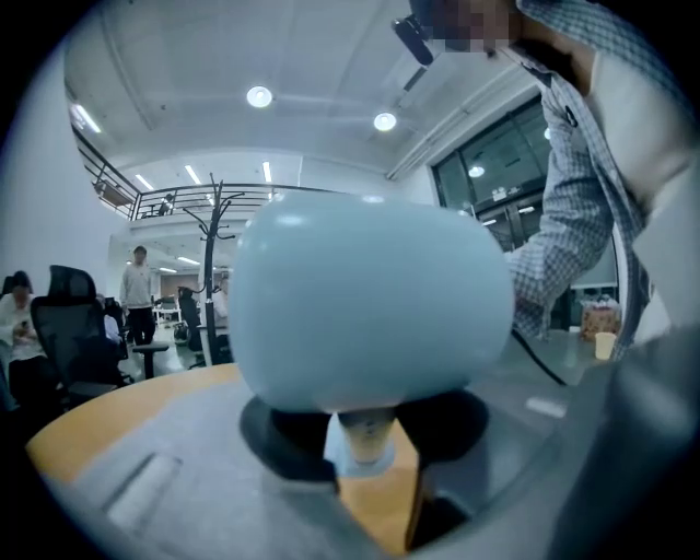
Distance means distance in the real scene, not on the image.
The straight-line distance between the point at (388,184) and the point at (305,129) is 9 ft.
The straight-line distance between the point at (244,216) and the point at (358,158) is 11 ft.
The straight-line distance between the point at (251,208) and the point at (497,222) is 17 ft.
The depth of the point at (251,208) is 10 ft.
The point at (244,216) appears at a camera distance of 9 ft.
